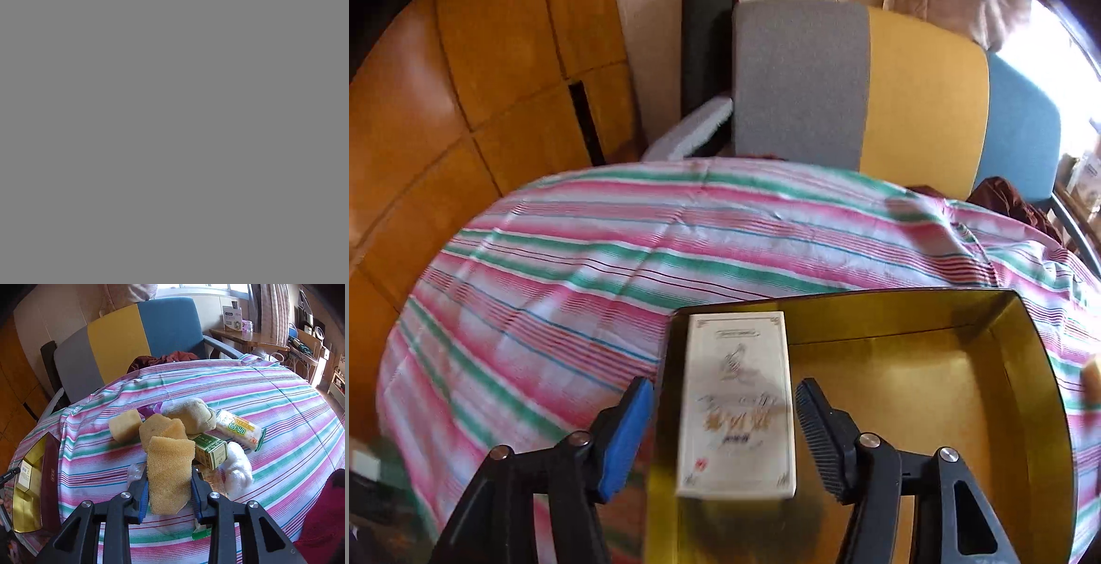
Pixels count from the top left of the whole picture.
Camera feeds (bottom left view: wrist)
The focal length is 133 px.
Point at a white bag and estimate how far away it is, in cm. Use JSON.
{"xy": [237, 469], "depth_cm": 15.2}
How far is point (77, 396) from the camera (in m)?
0.851
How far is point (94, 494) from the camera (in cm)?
19.4
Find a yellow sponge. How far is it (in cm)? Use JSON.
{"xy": [170, 469], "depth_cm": 9.9}
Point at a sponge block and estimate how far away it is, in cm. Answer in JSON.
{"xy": [125, 426], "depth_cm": 24.0}
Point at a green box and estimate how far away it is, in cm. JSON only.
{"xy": [211, 450], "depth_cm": 15.4}
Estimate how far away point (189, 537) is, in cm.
13.5
